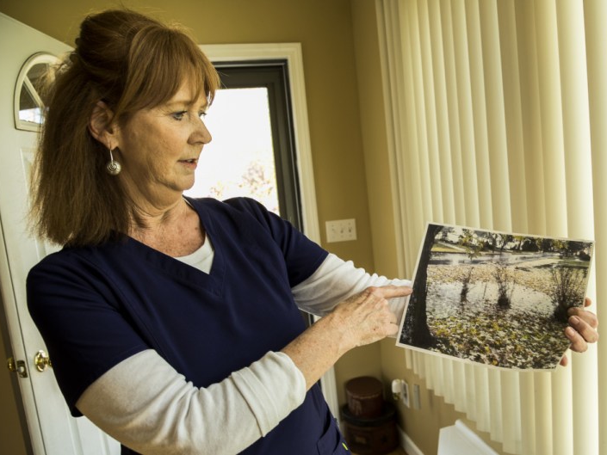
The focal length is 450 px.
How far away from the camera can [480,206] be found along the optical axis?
150 cm

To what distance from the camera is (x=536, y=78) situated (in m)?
1.20

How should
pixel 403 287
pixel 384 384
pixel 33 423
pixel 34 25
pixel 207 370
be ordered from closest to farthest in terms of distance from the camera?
1. pixel 207 370
2. pixel 403 287
3. pixel 33 423
4. pixel 34 25
5. pixel 384 384

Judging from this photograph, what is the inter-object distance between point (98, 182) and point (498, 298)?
0.82m

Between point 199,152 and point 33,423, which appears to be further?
point 33,423

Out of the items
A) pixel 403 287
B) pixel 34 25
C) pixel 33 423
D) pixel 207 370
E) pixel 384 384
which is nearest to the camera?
pixel 207 370

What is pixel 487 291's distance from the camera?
3.10 ft

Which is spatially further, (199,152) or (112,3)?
(112,3)

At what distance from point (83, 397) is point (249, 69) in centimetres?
215

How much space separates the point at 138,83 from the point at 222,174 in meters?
1.78

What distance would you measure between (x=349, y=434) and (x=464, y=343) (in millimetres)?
1804

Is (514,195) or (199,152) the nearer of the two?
(199,152)

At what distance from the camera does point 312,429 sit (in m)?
0.90

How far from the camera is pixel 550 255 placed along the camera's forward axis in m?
0.89

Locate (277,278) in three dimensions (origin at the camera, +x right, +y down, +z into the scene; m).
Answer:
(-0.05, 0.11, 0.94)

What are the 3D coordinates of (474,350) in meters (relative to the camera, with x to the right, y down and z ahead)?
(0.35, 0.25, 0.94)

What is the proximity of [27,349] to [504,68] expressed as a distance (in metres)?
1.78

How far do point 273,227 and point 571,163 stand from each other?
2.49 ft

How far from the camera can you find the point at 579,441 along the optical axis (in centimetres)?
119

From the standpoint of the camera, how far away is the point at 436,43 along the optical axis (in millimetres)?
1654

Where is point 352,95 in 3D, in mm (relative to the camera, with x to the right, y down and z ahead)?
(274, -739, 2529)

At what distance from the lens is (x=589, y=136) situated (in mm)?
1104

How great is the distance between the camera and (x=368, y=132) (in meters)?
2.46
